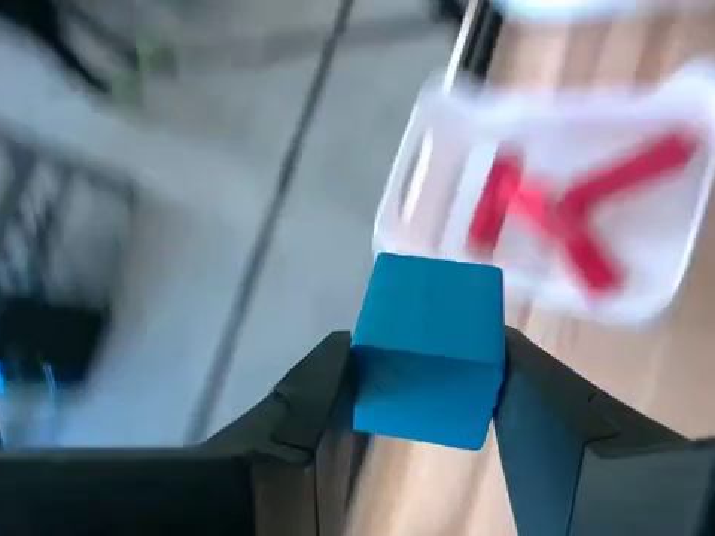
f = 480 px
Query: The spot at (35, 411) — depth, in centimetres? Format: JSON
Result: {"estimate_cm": 251.7}
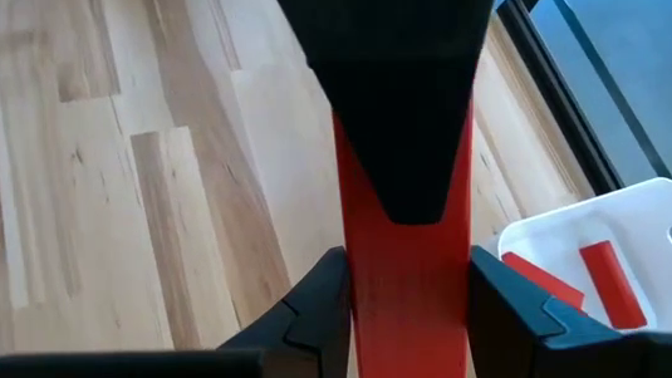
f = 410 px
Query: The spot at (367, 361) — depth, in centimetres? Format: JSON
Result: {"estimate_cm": 9.7}
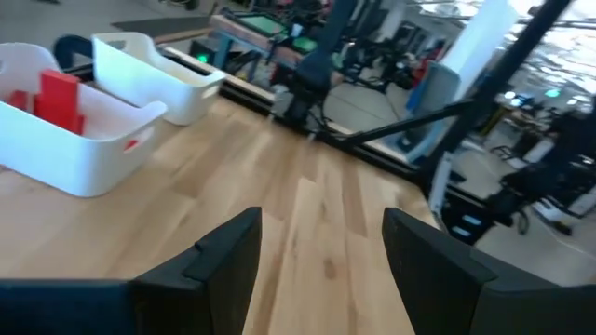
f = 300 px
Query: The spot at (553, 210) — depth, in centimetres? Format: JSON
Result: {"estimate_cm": 399.5}
